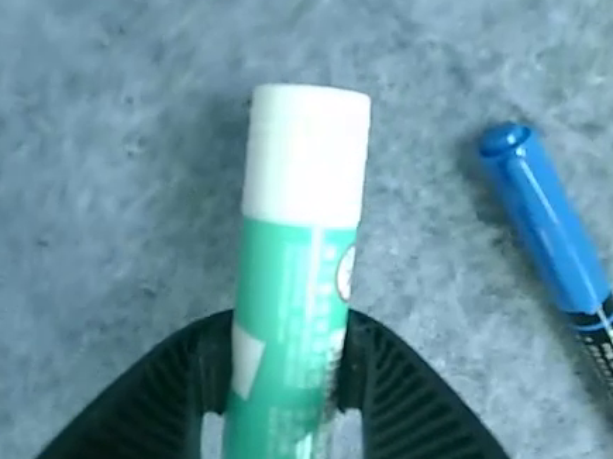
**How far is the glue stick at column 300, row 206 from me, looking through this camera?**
105 mm

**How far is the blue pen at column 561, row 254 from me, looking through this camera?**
122 mm

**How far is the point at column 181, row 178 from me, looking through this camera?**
129 mm

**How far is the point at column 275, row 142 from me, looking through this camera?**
105 mm

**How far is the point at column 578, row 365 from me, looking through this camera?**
146 mm

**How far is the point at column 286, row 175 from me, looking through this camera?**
105 mm

